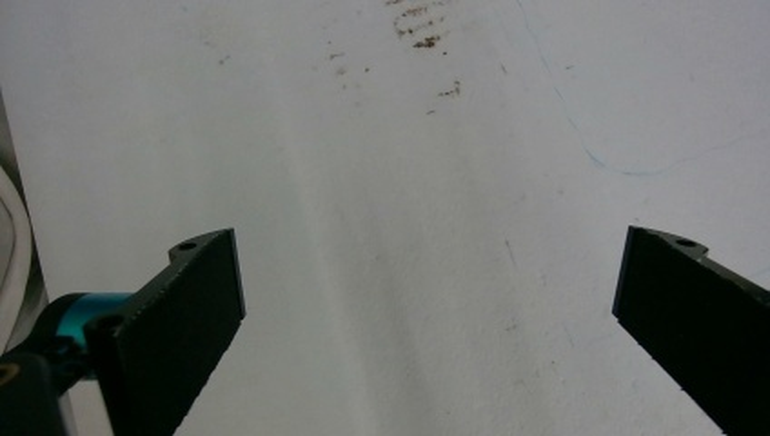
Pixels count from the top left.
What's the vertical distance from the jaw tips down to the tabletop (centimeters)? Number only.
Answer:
10.2
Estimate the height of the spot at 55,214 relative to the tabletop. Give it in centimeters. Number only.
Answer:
0.0
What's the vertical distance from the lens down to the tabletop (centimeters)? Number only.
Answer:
21.4
